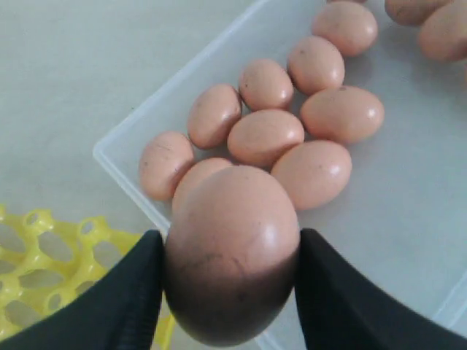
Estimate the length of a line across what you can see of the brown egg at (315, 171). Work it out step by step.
Actual size ≈ 4.2 cm
Endpoints: (297, 145), (334, 198)
Size in the image = √((334 - 297)² + (198 - 145)²) = 65 px
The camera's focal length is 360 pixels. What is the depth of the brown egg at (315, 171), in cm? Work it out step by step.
Distance = focal length · actual size / size in the image = 360 · 4.2 / 65 = 23.3 cm
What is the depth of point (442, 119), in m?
0.278
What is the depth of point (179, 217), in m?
0.109
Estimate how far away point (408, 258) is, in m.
0.234
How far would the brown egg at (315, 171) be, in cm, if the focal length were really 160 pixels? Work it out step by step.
Distance = focal length · actual size / size in the image = 160 · 4.2 / 65 = 10.3 cm
